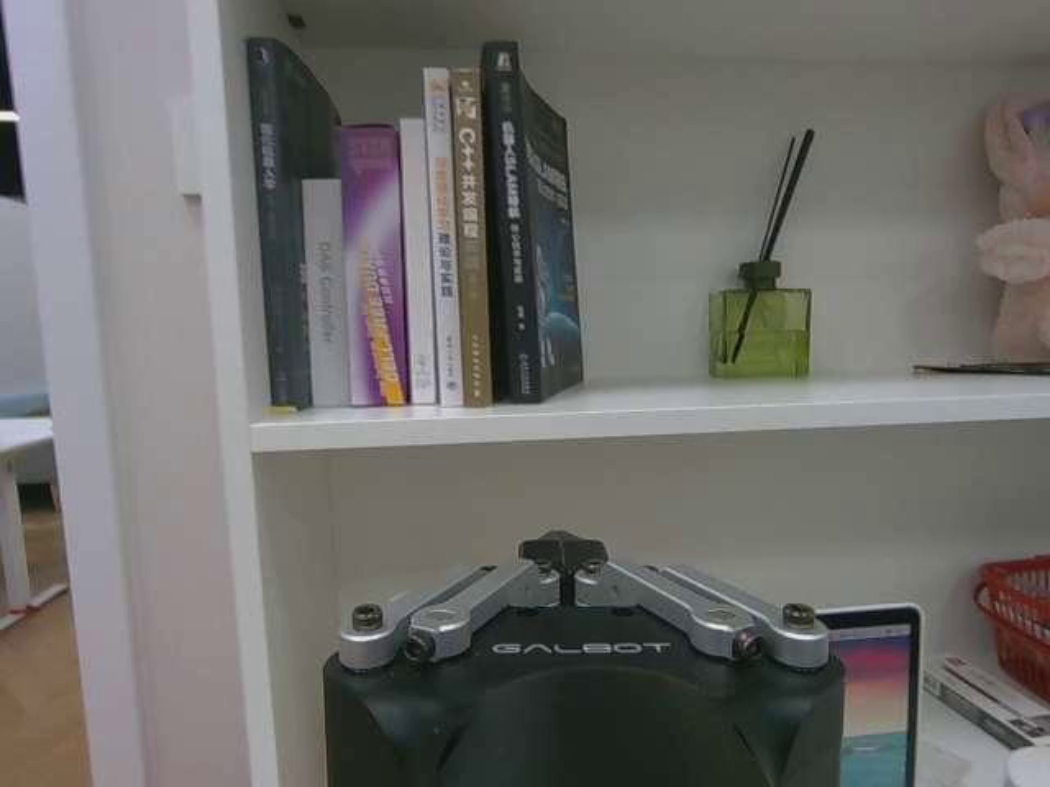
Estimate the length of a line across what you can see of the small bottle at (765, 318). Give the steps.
Real size ≈ 9.9 cm
Opposite edges: (709, 318), (809, 318)
Apparent size = 809 − 709 = 100 px
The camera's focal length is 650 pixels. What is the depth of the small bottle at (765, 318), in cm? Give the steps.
Depth = focal length × real size ÷ apparent size = 650 × 9.9 ÷ 100 = 64.3 cm
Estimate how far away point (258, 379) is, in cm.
43.6
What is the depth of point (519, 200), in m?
0.462
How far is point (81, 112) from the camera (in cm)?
59.6
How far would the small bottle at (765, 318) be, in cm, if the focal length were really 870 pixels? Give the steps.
Depth = focal length × real size ÷ apparent size = 870 × 9.9 ÷ 100 = 86.1 cm
